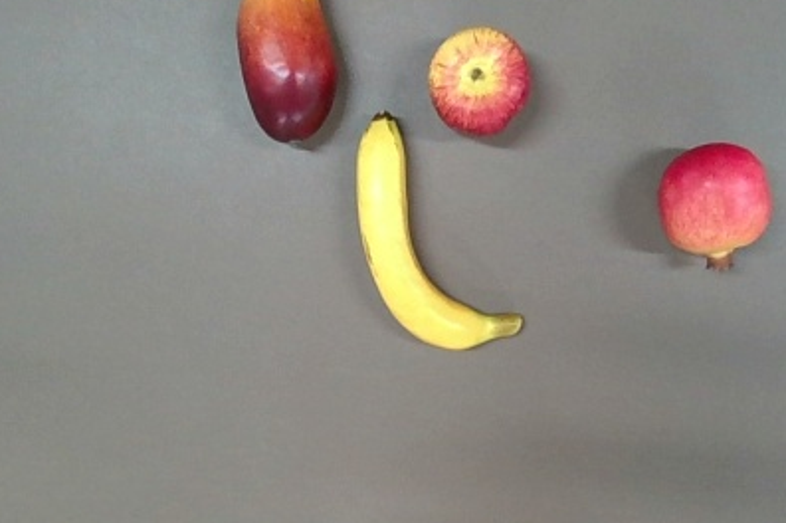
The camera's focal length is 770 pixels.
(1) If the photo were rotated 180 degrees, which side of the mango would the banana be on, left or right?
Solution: left
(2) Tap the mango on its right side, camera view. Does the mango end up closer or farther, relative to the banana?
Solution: farther
